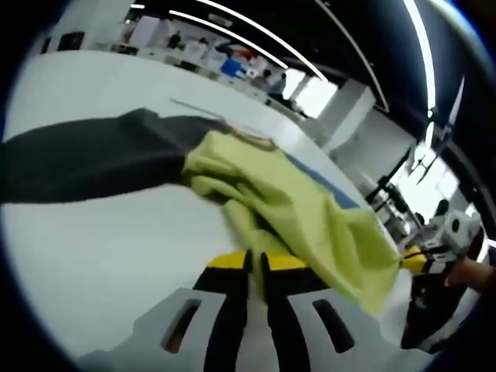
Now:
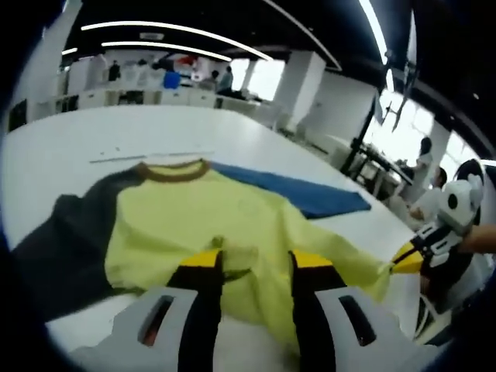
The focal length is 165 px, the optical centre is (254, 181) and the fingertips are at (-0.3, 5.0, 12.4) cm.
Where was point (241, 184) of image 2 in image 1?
[299, 170]
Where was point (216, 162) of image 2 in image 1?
[279, 147]
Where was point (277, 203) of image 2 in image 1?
[324, 193]
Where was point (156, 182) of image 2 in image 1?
[237, 139]
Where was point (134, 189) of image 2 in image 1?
[220, 135]
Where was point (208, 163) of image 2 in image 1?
[275, 144]
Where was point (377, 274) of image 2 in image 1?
[391, 260]
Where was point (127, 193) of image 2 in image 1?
[215, 134]
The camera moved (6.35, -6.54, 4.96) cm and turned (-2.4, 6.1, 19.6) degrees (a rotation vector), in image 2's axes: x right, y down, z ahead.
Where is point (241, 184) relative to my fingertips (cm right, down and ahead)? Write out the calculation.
In image 1: (299, 170)
Lens distortion: small
Without the rotation = (299, 170) rotated by (2.4, -6.1, -19.6) degrees = (274, 152)
Disparity in x = 274 - 241 = 33 px
Pixels from centre = 274 - 254 = 20 px
Depth = (focal length · move right - pixels from centre · move ahead) / disparity = (165 · 6.35 - 20 · 4.96) / 33 = (1047.75 - 99.2) / 33 = 948.55 / 33 = 28.7 cm
Right of the camera = (x - centre x) · depth / focal length = (241 - 254) · 28.7 / 165 = -2.3 cm
Down from the camera = (y - centre y) · depth / focal length = (184 - 181) · 28.7 / 165 = 0.5 cm
From the fingertips = (right, down, depth) - fingertips = (-2.3, 0.5, 28.7) - (-0.3, 5.0, 12.4) = (-2.0, -4.5, 16.3) cm
Would closing now pinch that exact spot? no
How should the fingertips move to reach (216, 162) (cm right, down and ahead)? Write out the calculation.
In image 1: (279, 147)
Lens distortion: small
Without the rotation = (279, 147) rotated by (2.4, -6.1, -19.6) degrees = (248, 137)
Disparity in x = 248 - 216 = 32 px
Pixels from centre = 248 - 254 = -6 px
Depth = (focal length · move right - pixels from centre · move ahead) / disparity = (165 · 6.35 - (-6) · 4.96) / 32 = (1047.75 - (-29.76)) / 32 = 1077.51 / 32 = 33.7 cm
Right of the camera ≈ -7.9 cm
Down from the camera ≈ -4.1 cm
From the fingertips = (right, down, depth) - fingertips = (-7.9, -4.1, 33.7) - (-0.3, 5.0, 12.4) = (-7.6, -9.1, 21.3) cm
Would closing now pinch that exact spot? no
